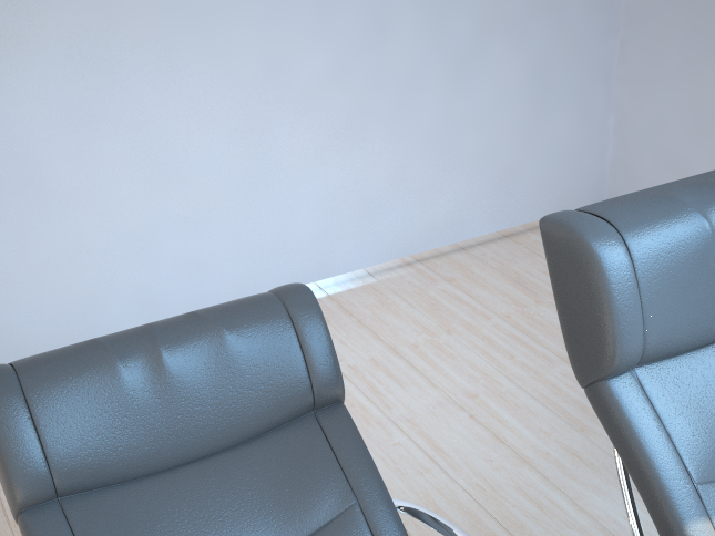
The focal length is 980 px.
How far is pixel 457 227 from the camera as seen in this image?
4.59 metres

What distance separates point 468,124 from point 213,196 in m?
1.21

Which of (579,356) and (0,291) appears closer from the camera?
(579,356)

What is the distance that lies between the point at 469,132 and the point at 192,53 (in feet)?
4.39

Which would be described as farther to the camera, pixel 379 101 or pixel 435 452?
pixel 379 101

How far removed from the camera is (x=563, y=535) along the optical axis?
2811mm

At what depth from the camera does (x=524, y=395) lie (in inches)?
137

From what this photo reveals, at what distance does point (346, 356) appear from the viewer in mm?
3806

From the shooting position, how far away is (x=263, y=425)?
212 cm

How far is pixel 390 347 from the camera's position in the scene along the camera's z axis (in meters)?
3.85

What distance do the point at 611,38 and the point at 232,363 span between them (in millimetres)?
3177

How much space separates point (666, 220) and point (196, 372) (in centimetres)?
100

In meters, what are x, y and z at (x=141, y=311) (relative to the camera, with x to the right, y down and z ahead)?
(-0.86, 0.18, 3.97)

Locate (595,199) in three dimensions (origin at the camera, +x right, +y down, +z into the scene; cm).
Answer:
(121, -35, 495)

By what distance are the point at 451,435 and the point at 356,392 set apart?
44 centimetres

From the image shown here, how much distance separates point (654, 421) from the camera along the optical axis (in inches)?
69.2

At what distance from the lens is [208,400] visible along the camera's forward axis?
208 cm

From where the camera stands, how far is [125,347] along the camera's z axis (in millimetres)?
2043

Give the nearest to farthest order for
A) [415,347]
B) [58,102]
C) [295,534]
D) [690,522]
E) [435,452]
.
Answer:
1. [690,522]
2. [295,534]
3. [435,452]
4. [58,102]
5. [415,347]

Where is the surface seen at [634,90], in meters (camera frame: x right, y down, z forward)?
(1.31, -0.84, 4.62)

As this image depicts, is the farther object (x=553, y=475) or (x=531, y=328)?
(x=531, y=328)

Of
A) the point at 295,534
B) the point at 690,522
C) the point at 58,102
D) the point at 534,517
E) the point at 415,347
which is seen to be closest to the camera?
the point at 690,522

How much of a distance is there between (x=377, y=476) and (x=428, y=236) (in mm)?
2534
